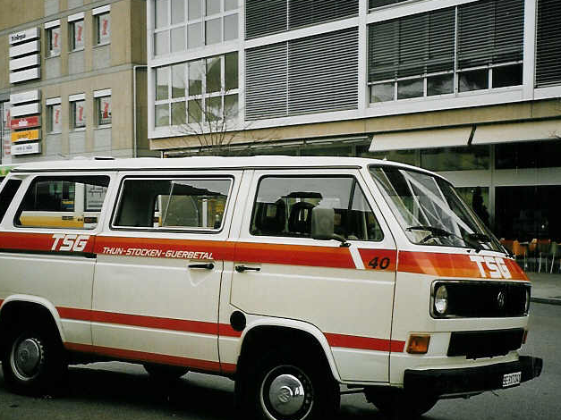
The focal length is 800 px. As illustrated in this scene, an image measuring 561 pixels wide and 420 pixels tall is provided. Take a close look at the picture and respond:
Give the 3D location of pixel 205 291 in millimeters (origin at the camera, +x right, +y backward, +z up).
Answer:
(-580, -6191, -632)

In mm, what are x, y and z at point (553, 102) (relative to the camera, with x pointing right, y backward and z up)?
(7031, -20573, 2777)

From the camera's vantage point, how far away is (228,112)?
93.6 feet

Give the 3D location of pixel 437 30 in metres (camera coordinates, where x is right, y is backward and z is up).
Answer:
(4.48, -22.73, 5.10)

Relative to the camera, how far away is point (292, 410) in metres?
5.78

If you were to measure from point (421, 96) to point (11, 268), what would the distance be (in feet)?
57.7

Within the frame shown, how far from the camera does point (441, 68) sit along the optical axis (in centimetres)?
2271

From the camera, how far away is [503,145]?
23.0 metres

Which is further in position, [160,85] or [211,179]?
[160,85]

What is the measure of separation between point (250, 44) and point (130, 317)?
22.4 meters

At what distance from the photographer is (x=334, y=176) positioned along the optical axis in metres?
5.99

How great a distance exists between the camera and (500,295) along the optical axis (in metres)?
5.78

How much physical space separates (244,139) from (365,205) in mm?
22233

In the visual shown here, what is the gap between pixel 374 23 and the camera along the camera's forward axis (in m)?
24.3

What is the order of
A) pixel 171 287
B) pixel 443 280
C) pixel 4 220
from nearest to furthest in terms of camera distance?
pixel 443 280 < pixel 171 287 < pixel 4 220

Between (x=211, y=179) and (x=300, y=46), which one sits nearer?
(x=211, y=179)

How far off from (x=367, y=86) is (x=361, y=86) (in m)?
0.16

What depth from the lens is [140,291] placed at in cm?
654

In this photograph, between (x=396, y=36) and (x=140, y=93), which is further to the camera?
(x=140, y=93)

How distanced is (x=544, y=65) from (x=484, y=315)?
54.1 feet

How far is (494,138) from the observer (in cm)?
2160

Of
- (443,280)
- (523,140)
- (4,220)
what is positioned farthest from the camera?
(523,140)

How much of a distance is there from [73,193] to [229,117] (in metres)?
20.9
